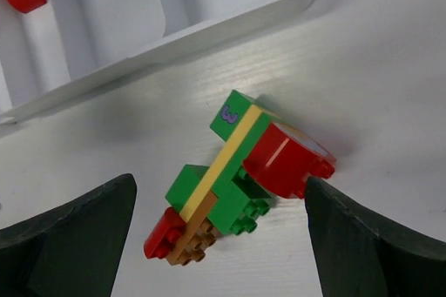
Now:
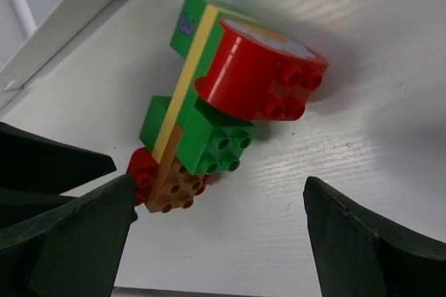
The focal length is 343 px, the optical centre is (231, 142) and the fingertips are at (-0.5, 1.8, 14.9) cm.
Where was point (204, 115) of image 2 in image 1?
[240, 188]
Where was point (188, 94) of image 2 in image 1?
[225, 169]
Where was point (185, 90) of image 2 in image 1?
[223, 165]
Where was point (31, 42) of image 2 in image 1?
[61, 90]
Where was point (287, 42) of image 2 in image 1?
[307, 139]
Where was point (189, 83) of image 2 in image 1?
[228, 160]
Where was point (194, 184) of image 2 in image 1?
[211, 241]
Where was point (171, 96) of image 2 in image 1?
[206, 168]
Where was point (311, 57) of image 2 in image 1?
[327, 154]
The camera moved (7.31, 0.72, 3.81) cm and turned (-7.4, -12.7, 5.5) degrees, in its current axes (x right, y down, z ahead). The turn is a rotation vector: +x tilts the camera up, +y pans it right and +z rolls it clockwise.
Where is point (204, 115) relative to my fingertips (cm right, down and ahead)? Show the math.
In image 1: (240, 188)
Lens distortion: small
Without the rotation = (240, 188) rotated by (7.4, 12.7, -5.5) degrees = (320, 139)
Shift in x = 320 − 204 = 116 px
Pixels from centre = 320 − 231 = 89 px
Depth = (focal length × move right − pixels from centre × move ahead) ÷ shift = (343 × 7.31 − 89 × 3.81) ÷ 116 = (2507.33 − 339.09) ÷ 116 = 2168.24 ÷ 116 = 18.7 cm
Right of the camera = (x − centre x) × depth ÷ focal length = (204 − 231) × 18.7 ÷ 343 = -1.5 cm
Down from the camera = (y − centre y) × depth ÷ focal length = (115 − 142) × 18.7 ÷ 343 = -1.5 cm
From the fingertips = (right, down, depth) − fingertips = (-1.5, -1.5, 18.7) − (-0.5, 1.8, 14.9) = (-1.0, -3.3, 3.8) cm
Between the fingers? no
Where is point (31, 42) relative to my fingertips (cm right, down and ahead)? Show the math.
In image 1: (61, 90)
Lens distortion: small
Without the rotation = (61, 90) rotated by (7.4, 12.7, -5.5) degrees = (139, 62)
Shift in x = 139 − 31 = 108 px
Pixels from centre = 139 − 231 = -92 px
Depth = (focal length × move right − pixels from centre × move ahead) ÷ shift = (343 × 7.31 − (-92) × 3.81) ÷ 108 = (2507.33 − (-350.52)) ÷ 108 = 2857.85 ÷ 108 = 26.5 cm
Right of the camera ≈ -15.6 cm
Down from the camera ≈ -7.8 cm
From the fingertips = (right, down, depth) − fingertips = (-15.6, -7.8, 26.5) − (-0.5, 1.8, 14.9) = (-15.1, -9.6, 11.6) cm
Between the fingers? no
